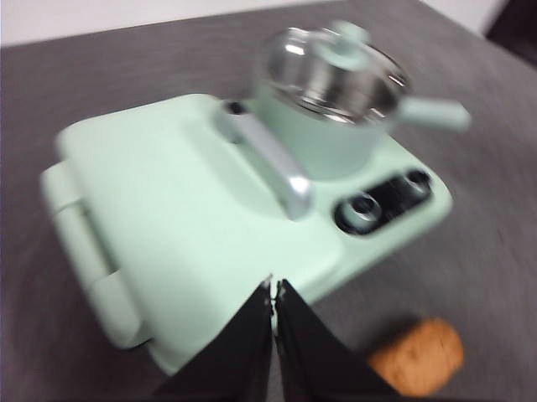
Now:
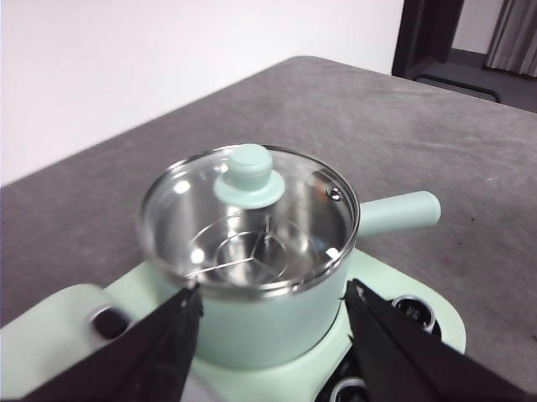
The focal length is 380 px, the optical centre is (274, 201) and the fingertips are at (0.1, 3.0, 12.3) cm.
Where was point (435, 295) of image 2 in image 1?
[436, 177]
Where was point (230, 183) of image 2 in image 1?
[327, 47]
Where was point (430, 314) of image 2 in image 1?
[428, 185]
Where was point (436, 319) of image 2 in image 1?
[432, 190]
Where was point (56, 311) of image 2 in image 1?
[187, 103]
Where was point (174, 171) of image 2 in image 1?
[289, 34]
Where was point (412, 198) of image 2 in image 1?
[448, 105]
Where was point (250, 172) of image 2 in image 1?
[347, 39]
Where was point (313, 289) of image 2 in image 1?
[359, 129]
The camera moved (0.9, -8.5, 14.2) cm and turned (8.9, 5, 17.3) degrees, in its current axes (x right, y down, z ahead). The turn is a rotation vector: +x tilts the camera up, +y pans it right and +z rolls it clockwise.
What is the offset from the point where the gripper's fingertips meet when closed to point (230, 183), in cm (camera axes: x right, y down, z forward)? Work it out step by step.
Same point in image 1: (327, 47)
Lens distortion: small
Corrected for the turn = (327, 47) rotated by (-8.9, -5, -17.3) degrees = (255, 108)
Shift in y = 108 - 183 = -75 px
Pixels from centre = 108 - 201 = -93 px
Depth = (focal length · move down - pixels from centre · move ahead) / shift = (380 · (-8.5) - (-93) · 14.2) / (-75) = (-3230 - (-1320.6)) / (-75) = -1909.4 / (-75) = 25.5 cm
Right of the camera = (x - centre x) · depth / focal length = (230 - 274) · 25.5 / 380 = -3.0 cm
Down from the camera = (y - centre y) · depth / focal length = (183 - 201) · 25.5 / 380 = -1.2 cm
Offset = (right, down, depth) - fingertips = (-3.0, -1.2, 25.5) - (0.1, 3.0, 12.3) = (-3.1, -4.2, 13.2) cm
Between the fingers? no
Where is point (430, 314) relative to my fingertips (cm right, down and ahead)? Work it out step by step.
Same point in image 1: (428, 185)
Lens distortion: small
Corrected for the turn = (428, 185) rotated by (-8.9, -5, -17.3) degrees = (388, 204)
Shift in y = 204 - 314 = -110 px
Pixels from centre = 204 - 201 = 3 px
Depth = (focal length · move down - pixels from centre · move ahead) / shift = (380 · (-8.5) - 3 · 14.2) / (-110) = (-3230 - 42.6) / (-110) = -3272.6 / (-110) = 29.8 cm
Right of the camera = (x - centre x) · depth / focal length = (430 - 274) · 29.8 / 380 = 12.2 cm
Down from the camera = (y - centre y) · depth / focal length = (314 - 201) · 29.8 / 380 = 8.9 cm
Offset = (right, down, depth) - fingertips = (12.2, 8.9, 29.8) - (0.1, 3.0, 12.3) = (12.1, 5.9, 17.5) cm
Between the fingers? no
